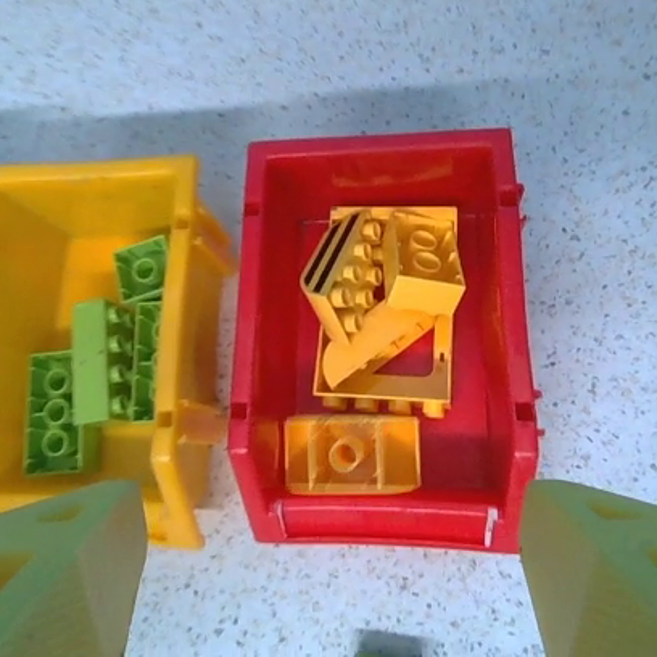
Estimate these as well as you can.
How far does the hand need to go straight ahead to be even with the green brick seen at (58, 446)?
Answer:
~7.3 inches.
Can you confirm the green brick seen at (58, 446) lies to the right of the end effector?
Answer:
No.
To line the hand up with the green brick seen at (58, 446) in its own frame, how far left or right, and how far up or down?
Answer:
Left 5.5 inches, down 6.0 inches.
